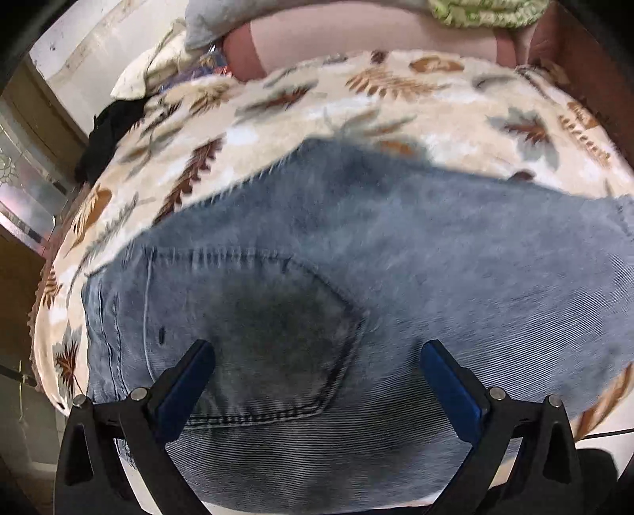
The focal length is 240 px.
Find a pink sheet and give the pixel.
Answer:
(356, 35)

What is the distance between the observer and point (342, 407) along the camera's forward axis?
107mm

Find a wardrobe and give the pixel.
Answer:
(23,190)

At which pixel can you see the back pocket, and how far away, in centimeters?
(285, 317), 12.9 centimeters

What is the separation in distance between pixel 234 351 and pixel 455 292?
12.7cm

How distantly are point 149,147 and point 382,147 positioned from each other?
1.412 feet

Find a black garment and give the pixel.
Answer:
(106, 131)

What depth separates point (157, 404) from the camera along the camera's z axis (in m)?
0.06

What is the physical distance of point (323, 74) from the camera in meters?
0.34

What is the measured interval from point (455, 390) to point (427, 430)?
42 mm

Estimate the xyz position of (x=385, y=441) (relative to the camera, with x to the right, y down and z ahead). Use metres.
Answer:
(0.034, 0.083, 0.095)

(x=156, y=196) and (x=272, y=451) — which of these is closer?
(x=272, y=451)

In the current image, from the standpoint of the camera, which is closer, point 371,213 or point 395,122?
point 371,213

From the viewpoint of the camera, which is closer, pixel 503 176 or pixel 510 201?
pixel 510 201

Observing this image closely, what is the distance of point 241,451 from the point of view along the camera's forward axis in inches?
3.99

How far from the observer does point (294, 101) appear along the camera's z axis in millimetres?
299

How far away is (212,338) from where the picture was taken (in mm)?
122

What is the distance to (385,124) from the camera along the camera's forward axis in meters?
0.23

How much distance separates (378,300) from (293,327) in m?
0.05

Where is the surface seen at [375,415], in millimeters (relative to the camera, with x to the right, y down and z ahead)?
(29, 71, 103)

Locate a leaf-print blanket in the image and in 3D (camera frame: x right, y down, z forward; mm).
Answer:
[396,91], at (115, -260, 265)

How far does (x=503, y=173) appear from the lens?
0.565 ft
